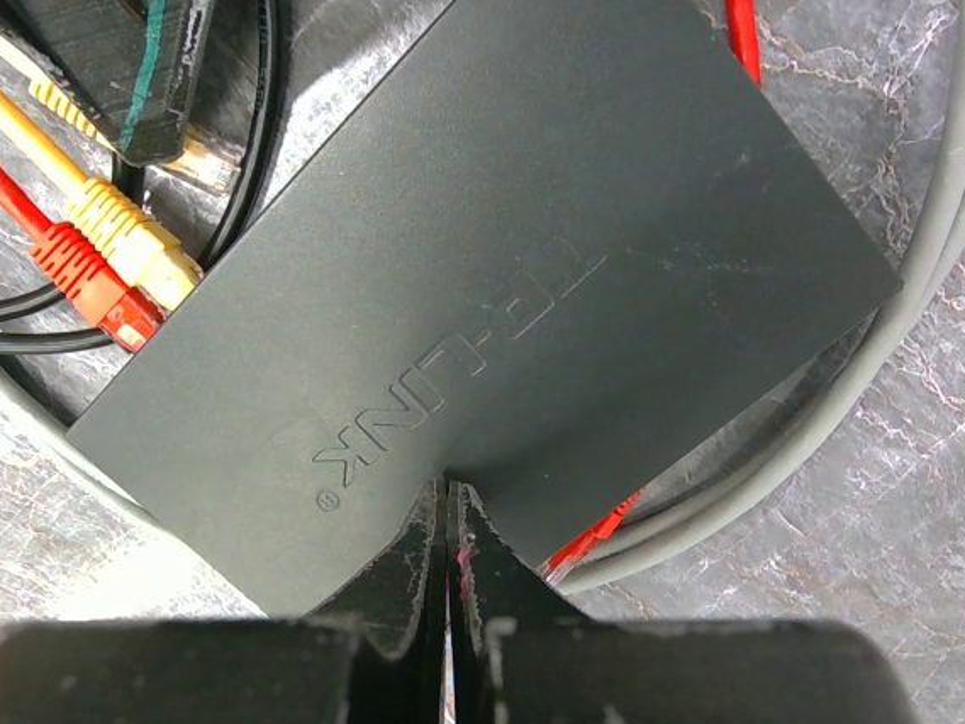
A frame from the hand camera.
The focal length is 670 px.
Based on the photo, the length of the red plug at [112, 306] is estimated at 32 mm.
